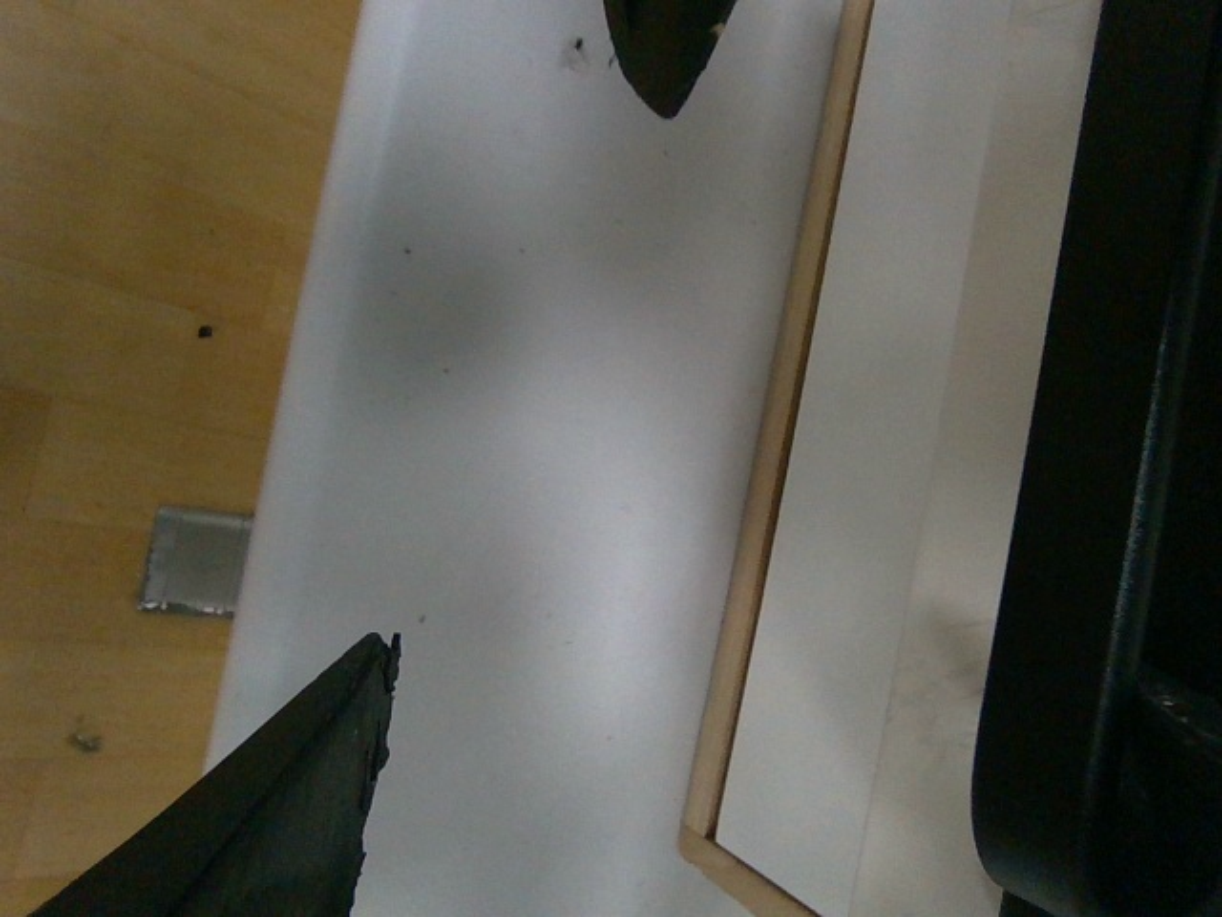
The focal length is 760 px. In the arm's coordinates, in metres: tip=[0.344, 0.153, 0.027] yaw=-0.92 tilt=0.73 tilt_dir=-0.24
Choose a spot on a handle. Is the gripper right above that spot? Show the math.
Handle: pixel (1108, 478)
Where the gripper would land: (363, 510)
Error right in the picture ≈ 0.025 m
Error up in the picture ≈ 0.024 m
Picture right, in the arm's axes = (cos(yaw), sin(yaw)) = (cos(-0.92), sin(-0.92)) = (0.606, -0.796)
Picture up, in the arm's axes = (-sin(yaw), cos(yaw)) = (0.796, 0.606)
Move = error right · picture right + error up · picture up = 0.025 · (0.606, -0.796) + 0.024 · (0.796, 0.606) = (0.034, -0.005) m
Target = tip + move = (0.344, 0.153) + (0.034, -0.005) = (0.378, 0.148) m
Length of the move = √(0.034² + (-0.005)²) = 0.034 m
Lined up (within 0.02 m)? 0.034 ≥ 0.02, so no
